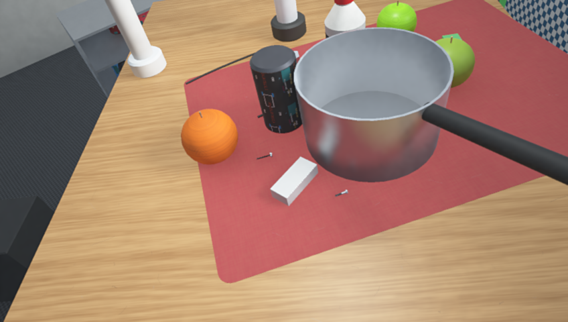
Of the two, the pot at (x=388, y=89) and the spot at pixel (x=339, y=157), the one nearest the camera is the spot at pixel (x=339, y=157).
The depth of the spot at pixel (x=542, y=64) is 63 centimeters.
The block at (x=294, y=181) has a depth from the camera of 52 centimeters.
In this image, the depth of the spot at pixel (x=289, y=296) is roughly 43 centimeters.
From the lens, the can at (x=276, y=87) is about 54 centimeters away.
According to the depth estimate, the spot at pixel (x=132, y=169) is 61 centimeters from the camera.
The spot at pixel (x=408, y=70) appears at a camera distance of 58 centimeters.
